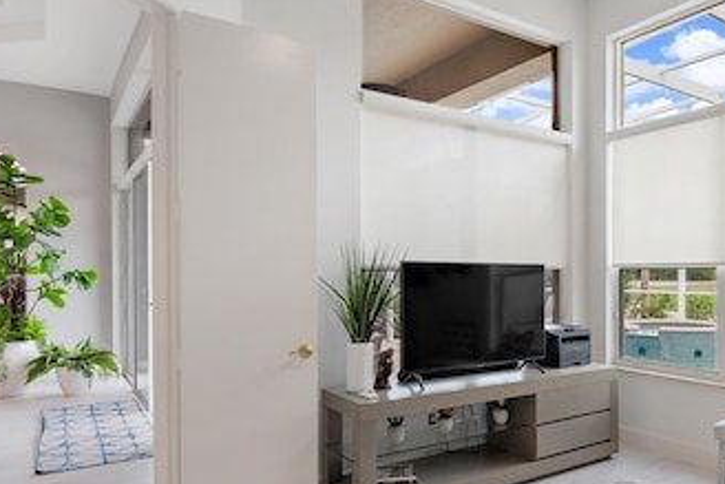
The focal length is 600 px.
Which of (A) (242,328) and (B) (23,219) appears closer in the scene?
(A) (242,328)

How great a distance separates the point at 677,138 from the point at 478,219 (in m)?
1.40

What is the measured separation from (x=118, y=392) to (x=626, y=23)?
5538 mm

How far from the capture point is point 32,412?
5537 millimetres

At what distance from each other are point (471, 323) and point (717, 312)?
1581 mm

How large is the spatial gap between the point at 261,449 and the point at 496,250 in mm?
1980

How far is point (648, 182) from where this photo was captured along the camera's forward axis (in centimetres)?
385

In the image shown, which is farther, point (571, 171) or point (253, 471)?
point (571, 171)

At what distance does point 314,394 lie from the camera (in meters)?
2.86

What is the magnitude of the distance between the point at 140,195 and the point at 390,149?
3.24m

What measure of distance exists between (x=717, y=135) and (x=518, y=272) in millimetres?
1498

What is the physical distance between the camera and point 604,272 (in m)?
4.10

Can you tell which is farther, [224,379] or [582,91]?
[582,91]

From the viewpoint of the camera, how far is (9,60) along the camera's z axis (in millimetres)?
6204

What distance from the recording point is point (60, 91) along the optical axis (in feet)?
23.1

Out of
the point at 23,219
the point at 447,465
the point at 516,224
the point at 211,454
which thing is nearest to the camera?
the point at 211,454

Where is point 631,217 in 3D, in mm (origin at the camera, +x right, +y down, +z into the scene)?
(1883, -170, 3966)

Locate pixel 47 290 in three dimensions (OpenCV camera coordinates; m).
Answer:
(-3.01, 0.51, 6.61)

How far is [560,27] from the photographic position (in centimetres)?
423

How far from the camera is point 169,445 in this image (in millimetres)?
2601

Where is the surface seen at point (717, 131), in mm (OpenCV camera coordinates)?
(2188, -684, 3432)

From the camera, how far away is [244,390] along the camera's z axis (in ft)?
8.81

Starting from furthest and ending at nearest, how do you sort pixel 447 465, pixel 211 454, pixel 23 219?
pixel 23 219
pixel 447 465
pixel 211 454
